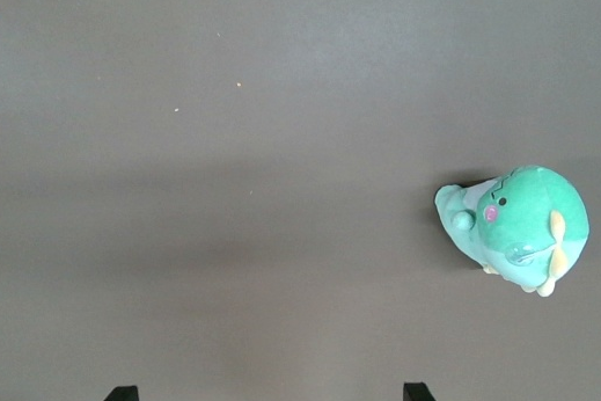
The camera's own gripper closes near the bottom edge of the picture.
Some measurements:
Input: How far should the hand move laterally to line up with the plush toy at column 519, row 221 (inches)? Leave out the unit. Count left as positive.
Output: -8.8
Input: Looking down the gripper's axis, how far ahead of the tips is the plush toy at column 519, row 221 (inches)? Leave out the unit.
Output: 10.6
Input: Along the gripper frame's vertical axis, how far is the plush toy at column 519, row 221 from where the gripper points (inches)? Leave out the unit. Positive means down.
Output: -1.4
